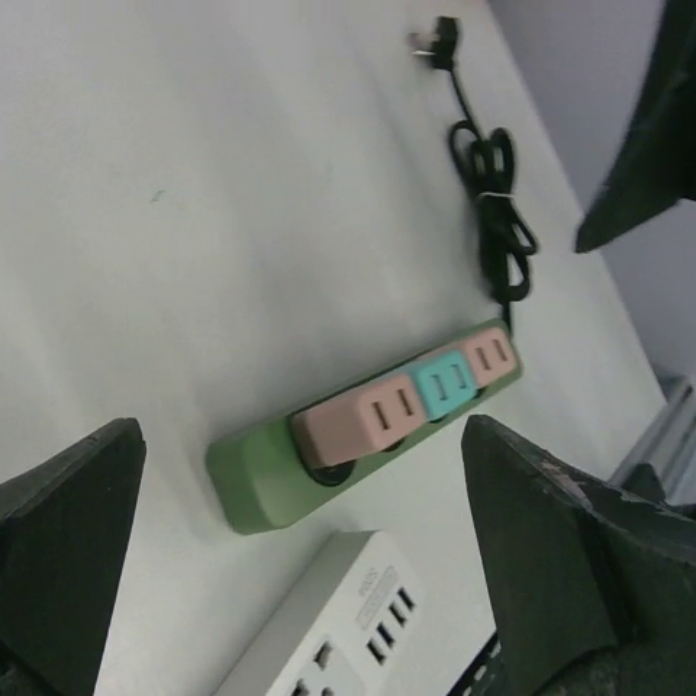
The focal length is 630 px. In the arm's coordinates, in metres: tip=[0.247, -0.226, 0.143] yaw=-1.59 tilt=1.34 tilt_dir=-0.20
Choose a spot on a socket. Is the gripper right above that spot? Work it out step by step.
Socket: pixel (332, 638)
Where the gripper would land: (93, 502)
Gap right in the picture ≈ 0.101 m
Gap up in the picture ≈ -0.052 m
Picture right, in the arm's axes = (cos(yaw), sin(yaw)) = (cos(-1.59), sin(-1.59)) = (-0.019, -1.000)
Picture up, in the arm's axes = (-sin(yaw), cos(yaw)) = (1.000, -0.019)
Move = gap right · picture right + gap up · picture up = 0.101 · (-0.019, -1.000) + (-0.052) · (1.000, -0.019) = (-0.054, -0.100) m
Target = tip + move = (0.247, -0.226) + (-0.054, -0.100) = (0.193, -0.326) m
Distance to move = √((-0.054)² + (-0.100)²) = 0.114 m
Lined up (within 0.02 m)? 0.114 ≥ 0.02, so no
